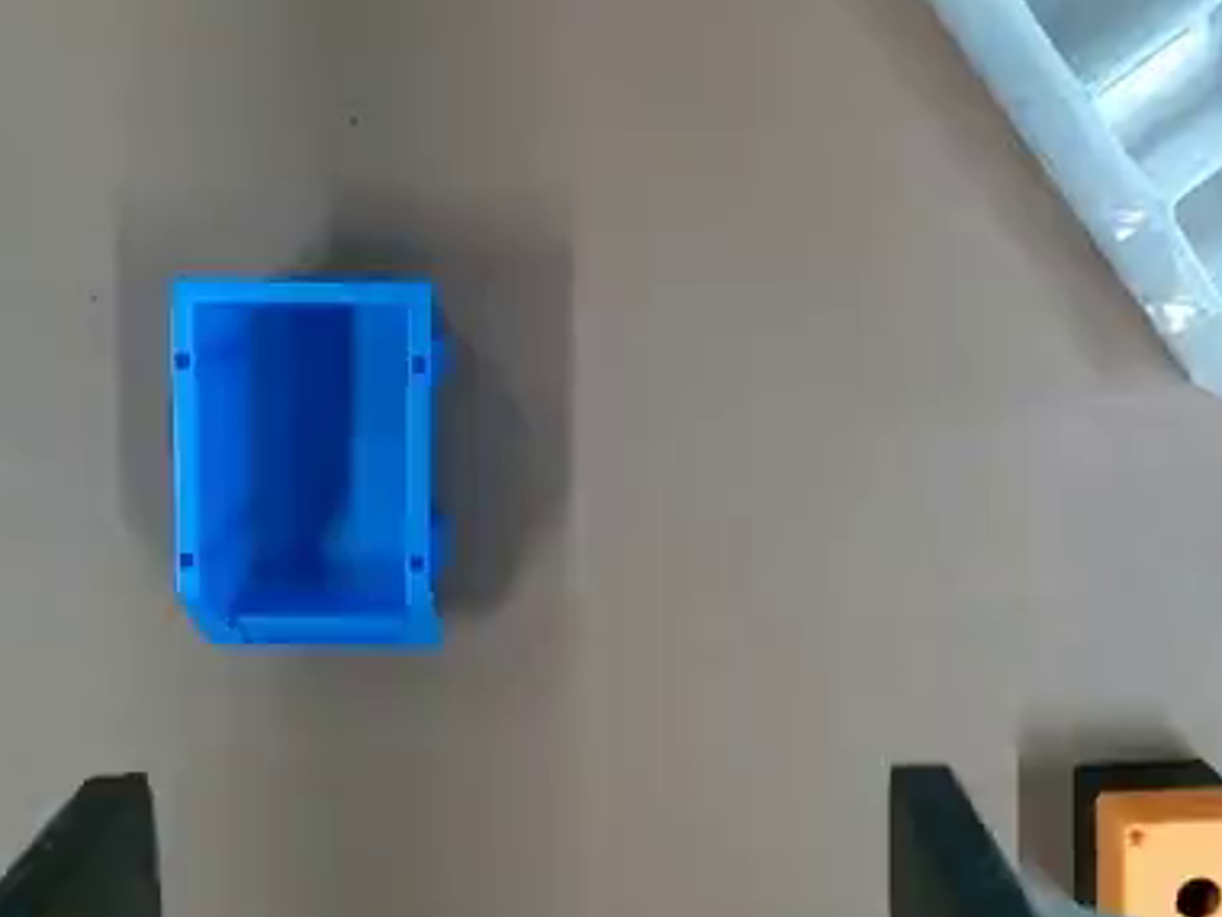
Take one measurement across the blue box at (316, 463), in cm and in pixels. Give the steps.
Physical size ≈ 11.2 cm
Edge pixels: (175, 463), (432, 463)
Apparent size = 432 - 175 = 257 px
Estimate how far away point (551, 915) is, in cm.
64.2
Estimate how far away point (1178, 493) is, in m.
0.615
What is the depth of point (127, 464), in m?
0.620
